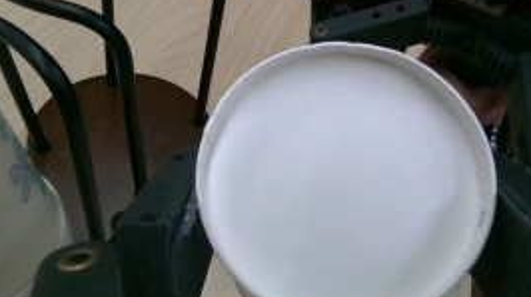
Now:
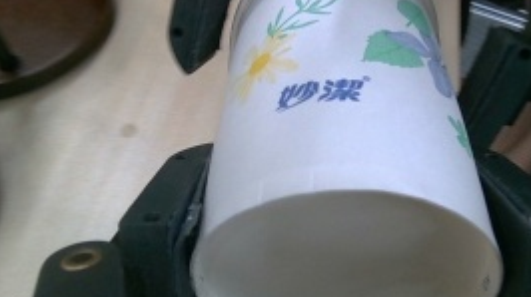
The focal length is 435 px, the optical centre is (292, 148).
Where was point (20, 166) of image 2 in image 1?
hidden
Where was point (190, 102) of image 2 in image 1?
hidden
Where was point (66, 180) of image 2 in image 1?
hidden
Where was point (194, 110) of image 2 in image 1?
hidden
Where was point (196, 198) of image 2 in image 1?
on the gripper
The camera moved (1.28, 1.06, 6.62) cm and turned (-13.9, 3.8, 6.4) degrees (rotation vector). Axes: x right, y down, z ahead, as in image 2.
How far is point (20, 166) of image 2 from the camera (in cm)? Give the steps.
Same point in image 1: hidden, so can't triangulate
Depth by eye ≈ 16.4 cm
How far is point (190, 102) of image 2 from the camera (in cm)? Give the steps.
Same point in image 1: hidden, so can't triangulate
Depth by eye ≈ 19.3 cm
